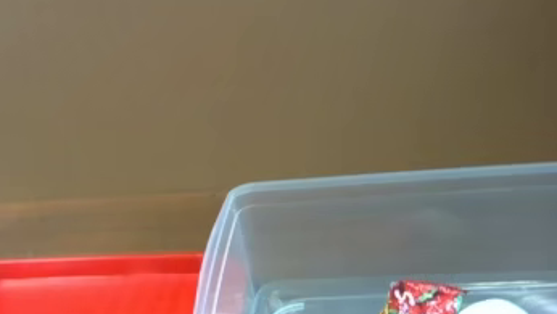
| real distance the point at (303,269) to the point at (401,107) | 26 centimeters |
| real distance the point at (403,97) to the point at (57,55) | 39 centimeters |
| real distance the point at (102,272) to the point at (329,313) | 22 centimeters |
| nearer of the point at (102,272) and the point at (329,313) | The point at (329,313) |
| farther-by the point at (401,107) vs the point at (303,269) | 19 centimeters |
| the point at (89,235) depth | 55 centimeters |
